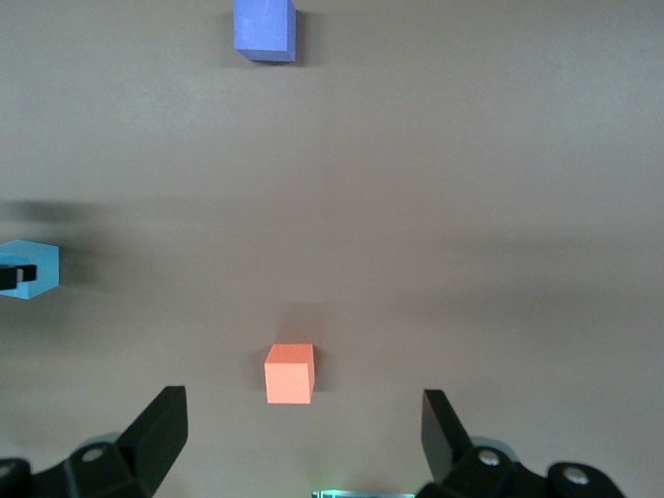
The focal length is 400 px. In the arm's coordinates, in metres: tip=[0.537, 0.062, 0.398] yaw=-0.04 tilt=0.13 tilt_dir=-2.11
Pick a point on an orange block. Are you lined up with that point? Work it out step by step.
Orange block: pixel (288, 363)
Spot straight below the gripper: (341, 228)
Error right in the picture ~ -0.073 m
Error up in the picture ~ -0.182 m
Picture right, in the arm's axes = (cos(yaw), sin(yaw)) = (cos(-0.04), sin(-0.04)) = (0.999, -0.040)
Picture up, in the arm's axes = (-sin(yaw), cos(yaw)) = (0.040, 0.999)
Move = error right * picture right + error up * picture up = -0.073 * (0.999, -0.040) + (-0.182) * (0.040, 0.999) = (-0.080, -0.179) m
Target = tip + move = (0.537, 0.062) + (-0.080, -0.179) = (0.457, -0.117) m
Distance to move = sqrt((-0.080)**2 + (-0.179)**2) = 0.196 m
Lined up (within 0.02 m)? 0.196 >= 0.02, so no
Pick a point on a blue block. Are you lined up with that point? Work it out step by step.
Blue block: pixel (264, 23)
Spot straight below the gripper: (341, 228)
Error right in the picture ~ -0.083 m
Error up in the picture ~ 0.241 m
Picture right, in the arm's axes = (cos(yaw), sin(yaw)) = (cos(-0.04), sin(-0.04)) = (0.999, -0.040)
Picture up, in the arm's axes = (-sin(yaw), cos(yaw)) = (0.040, 0.999)
Move = error right * picture right + error up * picture up = -0.083 * (0.999, -0.040) + 0.241 * (0.040, 0.999) = (-0.073, 0.244) m
Target = tip + move = (0.537, 0.062) + (-0.073, 0.244) = (0.464, 0.306) m
Distance to move = sqrt((-0.073)**2 + 0.244**2) = 0.255 m
Lined up (within 0.02 m)? 0.255 >= 0.02, so no
